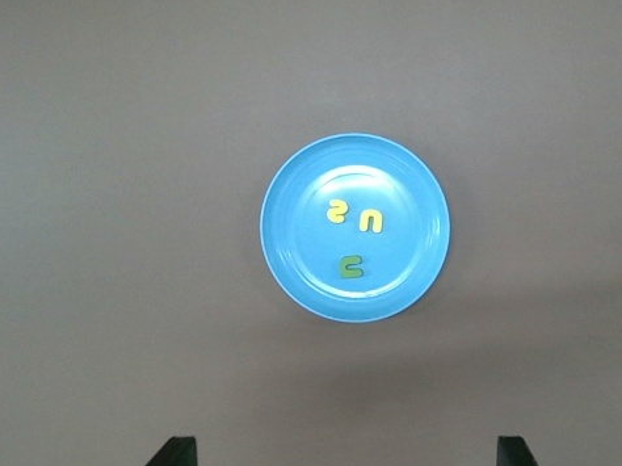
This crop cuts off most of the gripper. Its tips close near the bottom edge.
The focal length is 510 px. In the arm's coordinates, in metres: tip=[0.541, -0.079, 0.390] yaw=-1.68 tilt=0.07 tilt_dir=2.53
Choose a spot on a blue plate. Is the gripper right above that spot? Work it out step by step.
Blue plate: pixel (298, 271)
Where the gripper would land: (383, 259)
Offset right in the picture ≈ -0.092 m
Offset up in the picture ≈ -0.010 m
Picture right, in the arm's axes = (cos(yaw), sin(yaw)) = (cos(-1.68), sin(-1.68)) = (-0.109, -0.994)
Picture up, in the arm's axes = (-sin(yaw), cos(yaw)) = (0.994, -0.109)
Move = offset right × picture right + offset up × picture up = -0.092 × (-0.109, -0.994) + (-0.010) × (0.994, -0.109) = (0.000, 0.093) m
Goal = tip + move = (0.541, -0.079) + (0.000, 0.093) = (0.541, 0.014) m
Distance to move = √(0.000² + 0.093²) = 0.093 m
Lined up (within 0.02 m)? 0.093 ≥ 0.02, so no
